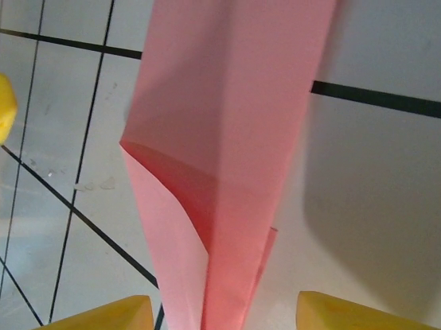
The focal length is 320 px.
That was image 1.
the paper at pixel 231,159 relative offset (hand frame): right: 0 cm, then up: 3 cm, then forward: 5 cm
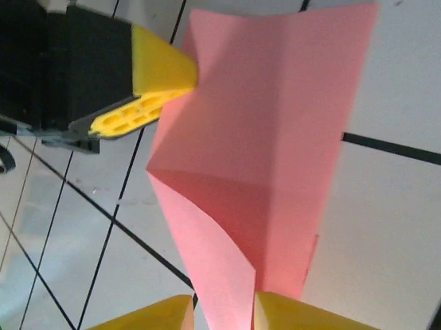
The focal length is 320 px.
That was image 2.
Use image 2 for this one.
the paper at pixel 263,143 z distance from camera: 16 cm
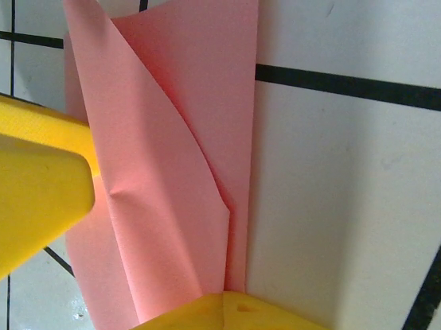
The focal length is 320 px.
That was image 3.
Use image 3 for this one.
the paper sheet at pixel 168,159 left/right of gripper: left
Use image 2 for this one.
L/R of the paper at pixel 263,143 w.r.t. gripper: right
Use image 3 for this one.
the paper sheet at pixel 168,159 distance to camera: 10 cm
